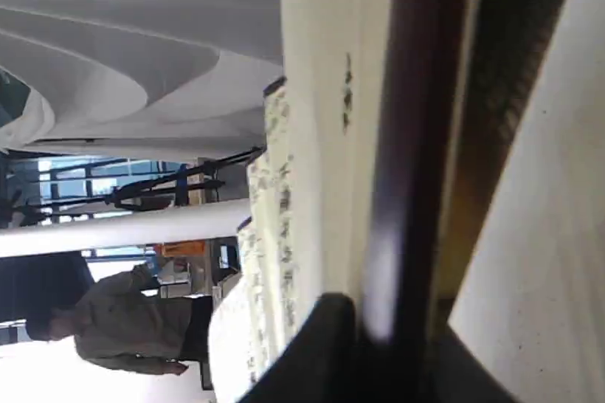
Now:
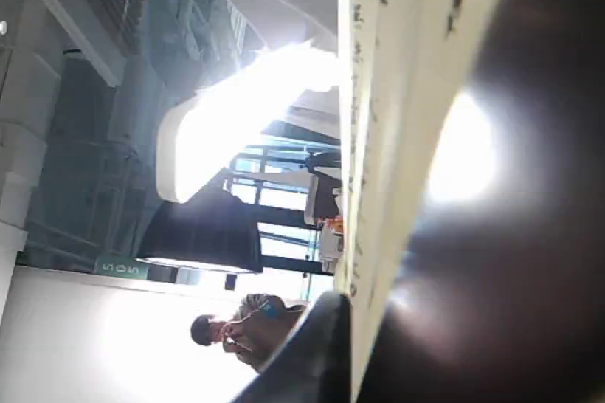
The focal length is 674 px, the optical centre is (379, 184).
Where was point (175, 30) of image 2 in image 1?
out of view
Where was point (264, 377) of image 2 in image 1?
on the gripper
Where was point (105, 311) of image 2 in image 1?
out of view
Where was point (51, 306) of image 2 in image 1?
out of view
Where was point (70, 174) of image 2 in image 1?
out of view
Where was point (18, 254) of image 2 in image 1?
out of view
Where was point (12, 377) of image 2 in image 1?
out of view
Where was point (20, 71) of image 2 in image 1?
out of view
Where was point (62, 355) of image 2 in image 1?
out of view
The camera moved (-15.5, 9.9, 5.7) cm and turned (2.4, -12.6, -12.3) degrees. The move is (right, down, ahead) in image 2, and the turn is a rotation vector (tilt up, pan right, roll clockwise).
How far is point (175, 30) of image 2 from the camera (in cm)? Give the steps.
In image 1: out of view, so can't triangulate
Depth by eye ≈ 611.4 cm
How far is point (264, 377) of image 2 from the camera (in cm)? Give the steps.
In image 1: it moves with the camera, so can't triangulate
Depth by eye ≈ 8.7 cm
